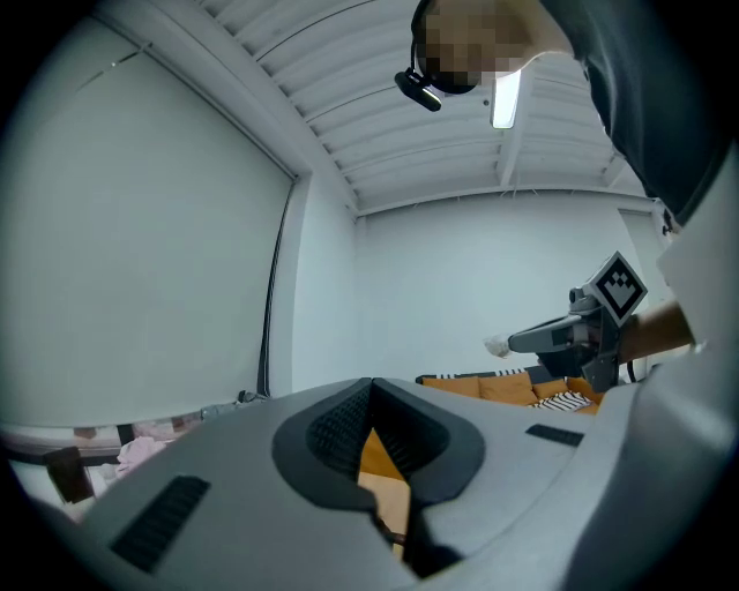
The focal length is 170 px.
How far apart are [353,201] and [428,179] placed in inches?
37.98

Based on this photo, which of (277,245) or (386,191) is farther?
(386,191)

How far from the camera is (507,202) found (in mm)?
1579

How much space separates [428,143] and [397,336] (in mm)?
2032

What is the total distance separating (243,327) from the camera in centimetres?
101.5

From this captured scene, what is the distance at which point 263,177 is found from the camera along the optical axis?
3.865 feet

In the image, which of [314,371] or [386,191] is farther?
[386,191]

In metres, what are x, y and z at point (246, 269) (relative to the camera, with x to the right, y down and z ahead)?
(-0.871, -0.191, 1.077)

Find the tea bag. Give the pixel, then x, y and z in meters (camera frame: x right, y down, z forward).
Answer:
[497, 345], at (0.183, 0.071, 0.213)

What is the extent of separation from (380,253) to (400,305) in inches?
27.68

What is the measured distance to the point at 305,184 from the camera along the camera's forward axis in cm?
141.1

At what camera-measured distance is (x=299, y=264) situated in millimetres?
1238

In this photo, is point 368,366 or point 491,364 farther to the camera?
point 368,366

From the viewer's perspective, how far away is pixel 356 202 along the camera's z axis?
2.109 m

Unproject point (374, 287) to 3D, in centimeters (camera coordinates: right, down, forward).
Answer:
(6.1, -10.0, 206.3)

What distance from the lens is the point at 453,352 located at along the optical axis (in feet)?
5.216

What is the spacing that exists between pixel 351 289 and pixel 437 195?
1497 mm

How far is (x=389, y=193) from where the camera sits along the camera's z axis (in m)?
2.039
